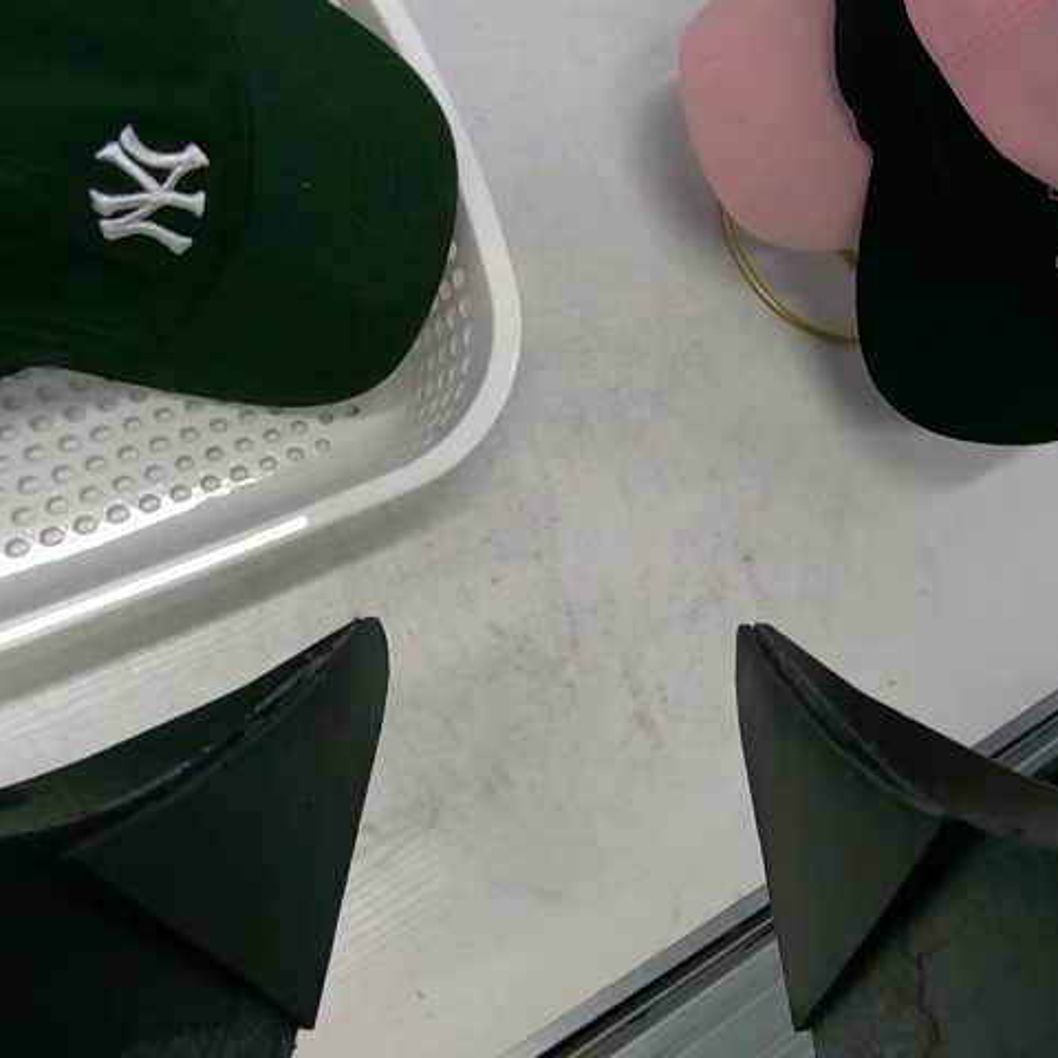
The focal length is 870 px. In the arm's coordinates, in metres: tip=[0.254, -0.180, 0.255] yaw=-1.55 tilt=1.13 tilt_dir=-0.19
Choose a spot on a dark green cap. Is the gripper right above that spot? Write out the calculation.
Dark green cap: at (188, 197)
Where the gripper would land: (356, 677)
Offset right in the image ~ -0.076 m
Offset up in the image ~ 0.141 m
Image right, in the arm's axes = (cos(yaw), sin(yaw)) = (cos(-1.55), sin(-1.55)) = (0.021, -1.000)
Image up, in the arm's axes = (-sin(yaw), cos(yaw)) = (1.000, 0.021)
Move = offset right * image right + offset up * image up = -0.076 * (0.021, -1.000) + 0.141 * (1.000, 0.021) = (0.139, 0.079) m
Goal = tip + move = (0.254, -0.180) + (0.139, 0.079) = (0.393, -0.101) m
Distance to move = sqrt(0.139**2 + 0.079**2) = 0.160 m
Lined up (within 0.02 m)? 0.160 >= 0.02, so no
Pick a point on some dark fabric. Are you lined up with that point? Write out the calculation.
Dark fabric: at (981, 347)
Where the gripper would land: (356, 677)
Offset right in the image ~ 0.257 m
Offset up in the image ~ 0.154 m
Image right, in the arm's axes = (cos(yaw), sin(yaw)) = (cos(-1.55), sin(-1.55)) = (0.021, -1.000)
Image up, in the arm's axes = (-sin(yaw), cos(yaw)) = (1.000, 0.021)
Move = offset right * image right + offset up * image up = 0.257 * (0.021, -1.000) + 0.154 * (1.000, 0.021) = (0.159, -0.254) m
Goal = tip + move = (0.254, -0.180) + (0.159, -0.254) = (0.413, -0.434) m
Distance to move = sqrt(0.159**2 + (-0.254)**2) = 0.300 m
Lined up (within 0.02 m)? 0.300 >= 0.02, so no
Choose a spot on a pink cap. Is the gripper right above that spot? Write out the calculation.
Pink cap: at (785, 159)
Where the gripper would land: (356, 677)
Offset right in the image ~ 0.158 m
Offset up in the image ~ 0.228 m
Image right, in the arm's axes = (cos(yaw), sin(yaw)) = (cos(-1.55), sin(-1.55)) = (0.021, -1.000)
Image up, in the arm's axes = (-sin(yaw), cos(yaw)) = (1.000, 0.021)
Move = offset right * image right + offset up * image up = 0.158 * (0.021, -1.000) + 0.228 * (1.000, 0.021) = (0.231, -0.153) m
Goal = tip + move = (0.254, -0.180) + (0.231, -0.153) = (0.485, -0.333) m
Distance to move = sqrt(0.231**2 + (-0.153)**2) = 0.277 m
Lined up (within 0.02 m)? 0.277 >= 0.02, so no
